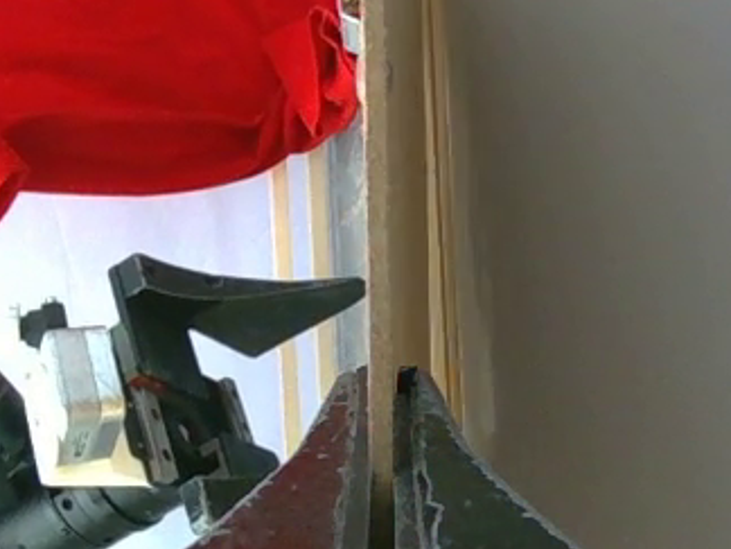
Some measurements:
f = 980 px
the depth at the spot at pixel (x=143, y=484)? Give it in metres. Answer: 0.405 metres
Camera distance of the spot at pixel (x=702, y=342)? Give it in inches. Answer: 9.1 inches
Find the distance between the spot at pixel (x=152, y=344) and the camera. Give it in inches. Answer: 17.3 inches
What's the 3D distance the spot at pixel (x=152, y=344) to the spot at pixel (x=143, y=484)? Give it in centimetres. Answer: 6.5 centimetres
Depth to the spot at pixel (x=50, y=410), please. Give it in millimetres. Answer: 369 millimetres
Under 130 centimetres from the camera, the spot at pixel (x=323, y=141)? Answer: Yes
